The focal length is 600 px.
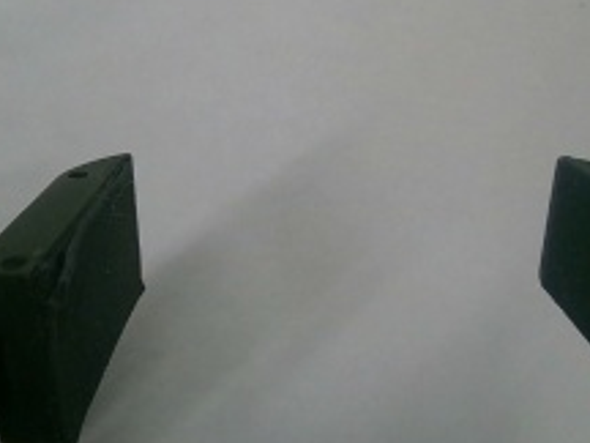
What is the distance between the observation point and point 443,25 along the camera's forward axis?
0.643 feet

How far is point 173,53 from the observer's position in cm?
15.6

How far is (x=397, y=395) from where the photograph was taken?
13.9 cm

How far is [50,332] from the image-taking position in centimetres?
6.5

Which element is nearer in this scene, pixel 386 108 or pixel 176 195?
pixel 176 195

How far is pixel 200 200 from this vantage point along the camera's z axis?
14.2 centimetres

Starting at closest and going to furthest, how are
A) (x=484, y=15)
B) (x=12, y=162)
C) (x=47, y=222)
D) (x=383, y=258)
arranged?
(x=47, y=222), (x=12, y=162), (x=383, y=258), (x=484, y=15)

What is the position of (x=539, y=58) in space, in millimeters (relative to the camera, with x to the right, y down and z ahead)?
(85, -57, 205)

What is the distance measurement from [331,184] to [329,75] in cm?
3.6

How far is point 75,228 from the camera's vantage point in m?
0.072

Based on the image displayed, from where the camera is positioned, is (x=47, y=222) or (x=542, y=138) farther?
(x=542, y=138)

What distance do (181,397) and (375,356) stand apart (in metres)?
0.046

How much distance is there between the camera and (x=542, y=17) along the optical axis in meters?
0.215

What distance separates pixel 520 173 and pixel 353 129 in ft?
0.179

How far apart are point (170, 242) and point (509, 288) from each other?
0.091 meters

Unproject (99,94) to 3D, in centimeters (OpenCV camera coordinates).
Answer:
(-4.8, -3.2, 14.4)

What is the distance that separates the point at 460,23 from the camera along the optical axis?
0.653 ft

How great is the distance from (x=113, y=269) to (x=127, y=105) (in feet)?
0.234

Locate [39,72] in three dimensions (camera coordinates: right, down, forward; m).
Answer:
(-0.062, -0.036, 0.141)

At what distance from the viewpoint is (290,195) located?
0.495ft

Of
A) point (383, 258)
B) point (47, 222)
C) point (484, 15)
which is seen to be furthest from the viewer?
point (484, 15)

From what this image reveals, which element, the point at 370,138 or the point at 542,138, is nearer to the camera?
the point at 370,138

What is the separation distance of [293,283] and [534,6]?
0.489 ft
